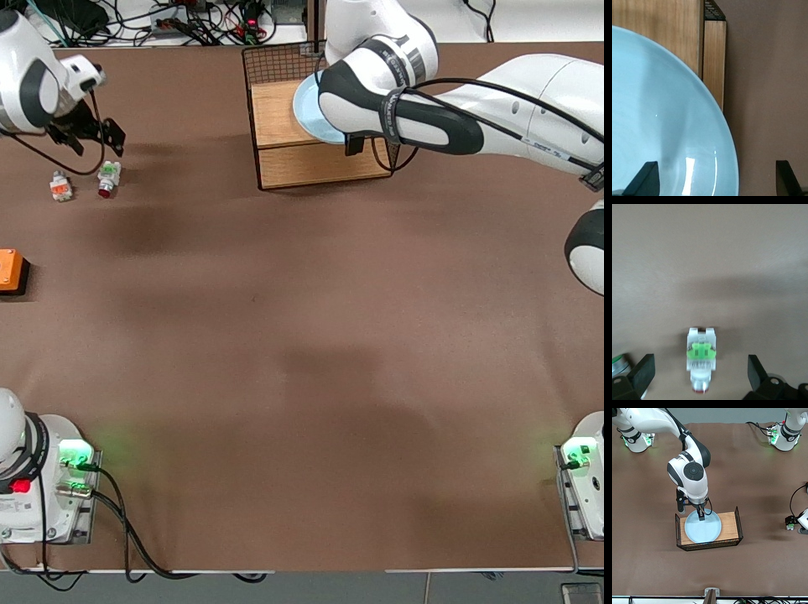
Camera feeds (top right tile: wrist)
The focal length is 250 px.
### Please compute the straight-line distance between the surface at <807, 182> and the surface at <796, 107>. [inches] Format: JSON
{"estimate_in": 4.0}

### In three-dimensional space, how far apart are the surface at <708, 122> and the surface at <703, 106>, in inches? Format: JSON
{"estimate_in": 0.4}

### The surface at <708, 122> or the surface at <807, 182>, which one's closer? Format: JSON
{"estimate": "surface at <708, 122>"}

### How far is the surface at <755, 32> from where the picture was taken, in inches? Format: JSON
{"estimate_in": 11.7}

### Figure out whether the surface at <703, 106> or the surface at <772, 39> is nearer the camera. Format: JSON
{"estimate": "surface at <703, 106>"}

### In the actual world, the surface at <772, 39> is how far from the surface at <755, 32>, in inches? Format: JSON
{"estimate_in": 0.9}

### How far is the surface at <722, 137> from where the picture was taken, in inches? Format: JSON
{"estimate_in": 6.0}

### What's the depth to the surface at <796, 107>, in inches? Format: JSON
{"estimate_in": 12.1}

